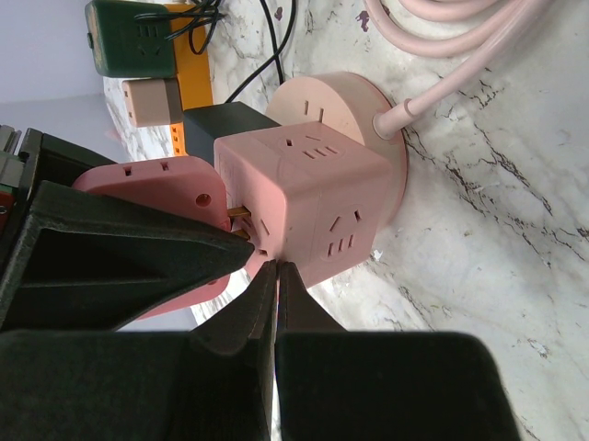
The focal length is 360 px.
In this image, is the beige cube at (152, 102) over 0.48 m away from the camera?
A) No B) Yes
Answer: A)
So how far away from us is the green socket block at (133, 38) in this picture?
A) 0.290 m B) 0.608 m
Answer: A)
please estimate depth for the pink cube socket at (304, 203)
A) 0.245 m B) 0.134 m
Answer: B)
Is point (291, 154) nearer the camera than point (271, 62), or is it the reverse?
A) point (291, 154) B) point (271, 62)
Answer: A)
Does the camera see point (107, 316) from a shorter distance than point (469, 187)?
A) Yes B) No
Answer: A)
